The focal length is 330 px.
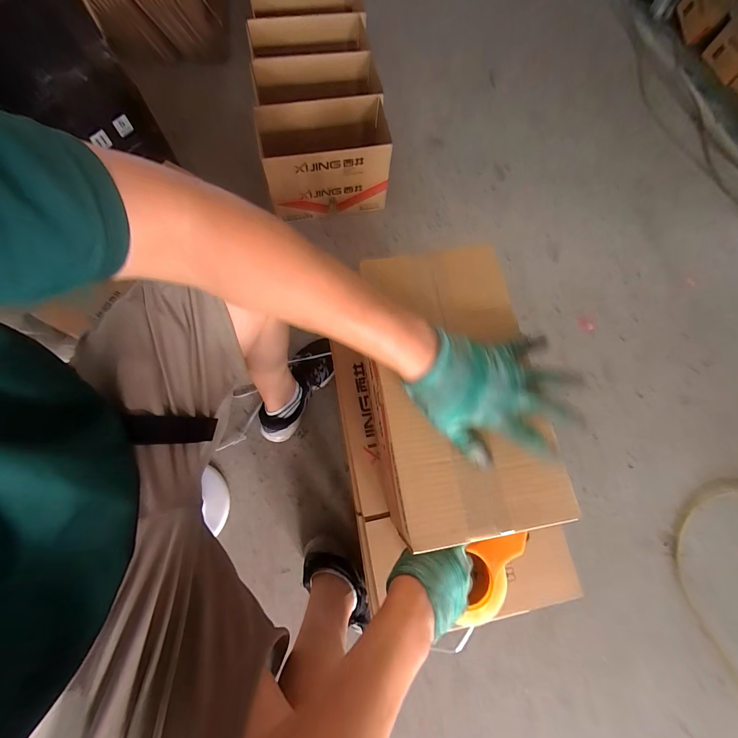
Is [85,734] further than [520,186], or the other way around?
[520,186]

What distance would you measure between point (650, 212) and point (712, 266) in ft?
0.79

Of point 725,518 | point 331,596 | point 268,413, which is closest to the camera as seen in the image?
point 331,596

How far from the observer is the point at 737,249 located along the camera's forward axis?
103.6 cm

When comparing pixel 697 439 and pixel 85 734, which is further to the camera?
pixel 697 439

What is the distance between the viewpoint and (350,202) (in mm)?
988

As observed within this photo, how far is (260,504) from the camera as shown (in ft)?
2.54

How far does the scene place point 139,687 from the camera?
32.5 cm

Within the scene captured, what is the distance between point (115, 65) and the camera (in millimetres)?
706

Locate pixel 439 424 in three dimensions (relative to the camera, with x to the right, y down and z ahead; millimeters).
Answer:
(71, 57, 336)

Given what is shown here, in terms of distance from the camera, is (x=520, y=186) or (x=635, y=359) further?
(x=520, y=186)

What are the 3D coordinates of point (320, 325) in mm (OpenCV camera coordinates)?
(-48, -43, 326)

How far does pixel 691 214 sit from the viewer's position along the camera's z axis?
1.06 m

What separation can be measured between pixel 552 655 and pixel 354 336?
2.692 feet

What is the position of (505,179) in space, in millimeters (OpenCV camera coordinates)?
(438, -610, 1072)

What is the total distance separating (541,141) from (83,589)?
1491 millimetres

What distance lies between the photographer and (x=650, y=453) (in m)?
0.84

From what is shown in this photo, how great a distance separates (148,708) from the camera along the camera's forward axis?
320mm

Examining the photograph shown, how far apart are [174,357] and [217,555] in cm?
29.4

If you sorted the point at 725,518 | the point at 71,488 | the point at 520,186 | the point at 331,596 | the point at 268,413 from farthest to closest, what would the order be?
1. the point at 520,186
2. the point at 725,518
3. the point at 268,413
4. the point at 331,596
5. the point at 71,488

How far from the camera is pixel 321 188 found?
91.8 centimetres

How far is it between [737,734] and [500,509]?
900 millimetres

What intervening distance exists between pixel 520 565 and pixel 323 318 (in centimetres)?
49.9
